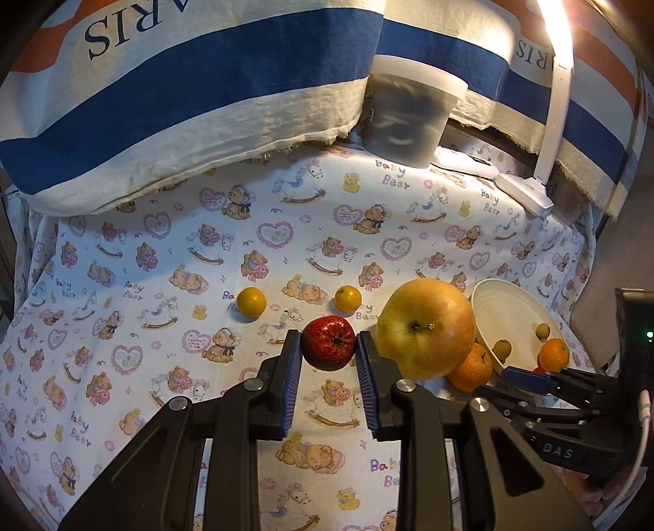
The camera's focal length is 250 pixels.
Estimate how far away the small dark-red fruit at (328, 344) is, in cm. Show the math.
Actual size ≈ 2.6 cm
Edge pixels: (328, 315), (328, 371)
Size in pixels = 371 − 315 = 56 px
Depth = focal length × actual size / size in pixels = 250 × 2.6 / 56 = 11.6 cm
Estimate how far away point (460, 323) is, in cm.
15.9
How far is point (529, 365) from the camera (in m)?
0.225
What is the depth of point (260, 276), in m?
0.267
